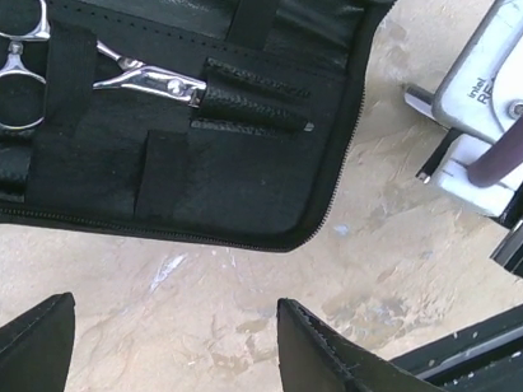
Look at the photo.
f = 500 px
How far to the left or right of where the gripper is pointing is the black zip case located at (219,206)?
Answer:
1.7 cm right
